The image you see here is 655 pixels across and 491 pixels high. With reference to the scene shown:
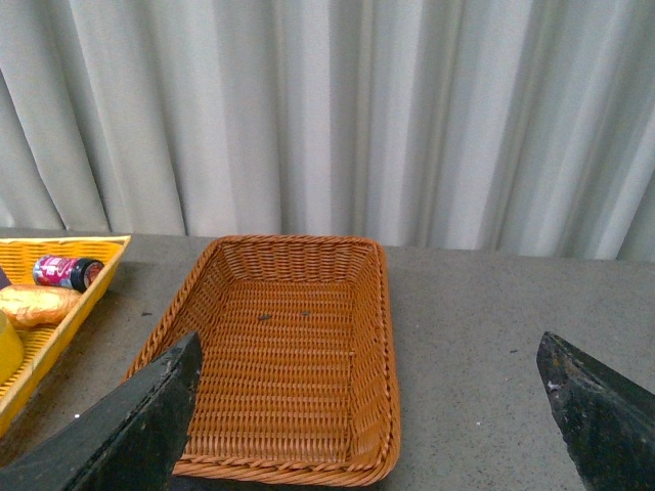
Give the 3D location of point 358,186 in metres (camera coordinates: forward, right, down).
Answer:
(0.701, 0.053, -0.110)

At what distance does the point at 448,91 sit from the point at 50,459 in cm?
65.4

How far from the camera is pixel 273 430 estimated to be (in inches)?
14.89

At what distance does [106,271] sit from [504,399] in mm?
512

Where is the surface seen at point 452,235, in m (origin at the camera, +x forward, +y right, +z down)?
(0.711, 0.218, -0.026)

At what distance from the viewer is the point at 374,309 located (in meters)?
0.469

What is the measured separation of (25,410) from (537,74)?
766mm

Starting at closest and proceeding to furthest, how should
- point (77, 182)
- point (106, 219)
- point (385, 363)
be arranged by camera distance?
point (385, 363) → point (77, 182) → point (106, 219)

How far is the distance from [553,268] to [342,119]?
0.411 meters

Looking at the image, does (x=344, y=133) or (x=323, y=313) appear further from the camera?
(x=344, y=133)

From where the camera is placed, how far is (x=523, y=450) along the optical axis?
0.375 meters

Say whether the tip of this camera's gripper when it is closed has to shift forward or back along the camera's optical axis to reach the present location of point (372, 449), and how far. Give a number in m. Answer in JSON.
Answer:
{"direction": "forward", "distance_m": 0.227}

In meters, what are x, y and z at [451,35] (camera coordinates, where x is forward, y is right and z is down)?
(0.572, 0.175, -0.305)

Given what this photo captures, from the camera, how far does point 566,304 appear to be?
1.853 feet

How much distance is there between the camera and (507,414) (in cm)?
40.8

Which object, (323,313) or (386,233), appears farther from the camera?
(386,233)

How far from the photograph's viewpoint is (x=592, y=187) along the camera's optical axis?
2.133ft

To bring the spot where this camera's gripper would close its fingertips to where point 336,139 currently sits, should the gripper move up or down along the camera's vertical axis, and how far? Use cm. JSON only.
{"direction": "up", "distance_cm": 19.3}

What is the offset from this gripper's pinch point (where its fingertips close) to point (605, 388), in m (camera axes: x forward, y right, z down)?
(-0.025, 0.044, 0.003)

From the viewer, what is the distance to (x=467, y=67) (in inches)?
23.16

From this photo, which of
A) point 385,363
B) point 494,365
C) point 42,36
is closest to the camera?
point 385,363

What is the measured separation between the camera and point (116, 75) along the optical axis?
1.894 ft

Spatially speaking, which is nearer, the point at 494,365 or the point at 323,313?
the point at 494,365

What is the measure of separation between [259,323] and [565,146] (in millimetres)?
509

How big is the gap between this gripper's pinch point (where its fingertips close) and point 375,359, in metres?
0.321

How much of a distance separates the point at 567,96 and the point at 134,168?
0.669 m

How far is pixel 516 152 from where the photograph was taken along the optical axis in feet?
2.106
